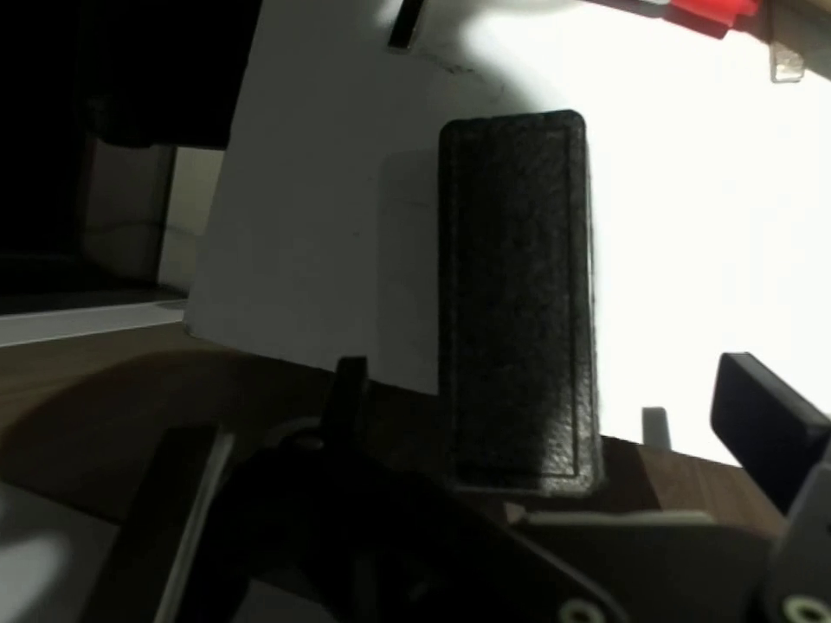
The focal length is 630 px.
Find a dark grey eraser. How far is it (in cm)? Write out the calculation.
Pixel: (518, 353)
Endpoints: (506, 117), (524, 491)
Apparent size = sqrt((524 - 506)^2 + (491 - 117)^2) = 374 px
Physical size: about 12.6 cm
Depth = focal length * physical size / apparent size = 630 * 12.6 / 374 = 21.2 cm
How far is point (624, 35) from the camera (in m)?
0.235
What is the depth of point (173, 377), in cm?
75.0
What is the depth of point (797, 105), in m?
0.219
